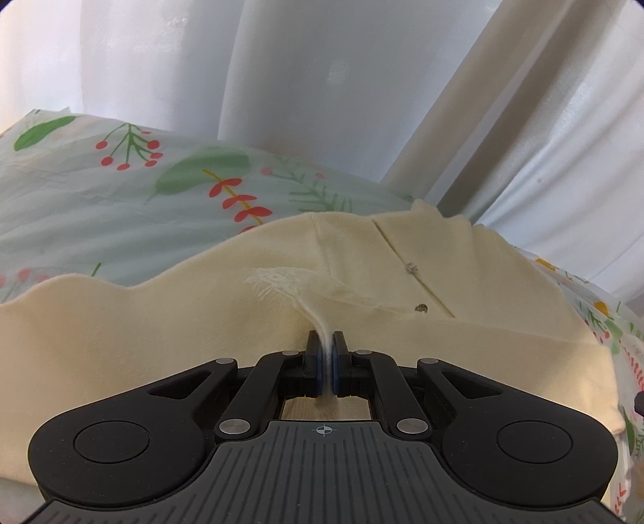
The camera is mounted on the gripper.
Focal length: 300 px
### Calculate the distance from the floral tablecloth @ <121, 193> to the small cream-yellow buttoned garment @ <463, 323>.
Roughly 27.3 cm.

### What's the camera depth reading for the floral tablecloth @ <121, 193>?
Roughly 18.5 cm.

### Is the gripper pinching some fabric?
Yes, it is

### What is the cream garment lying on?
The cream garment is lying on a pale fabric printed with leaves and berries.

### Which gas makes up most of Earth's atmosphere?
Nitrogen

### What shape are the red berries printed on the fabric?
Small and round

### What distance separates point <293, 46> from the camera?
20.0 cm, roughly.

